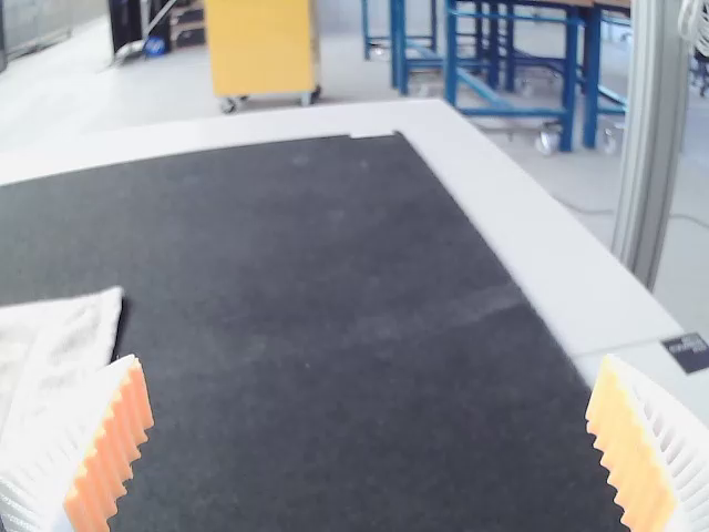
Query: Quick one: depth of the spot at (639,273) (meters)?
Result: Approximately 1.120 meters.
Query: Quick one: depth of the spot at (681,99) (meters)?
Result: Approximately 0.897 meters.
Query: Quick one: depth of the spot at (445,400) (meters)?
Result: Approximately 0.392 meters.
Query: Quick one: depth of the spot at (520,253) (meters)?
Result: Approximately 0.570 meters.
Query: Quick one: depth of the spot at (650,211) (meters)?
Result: Approximately 1.039 meters.
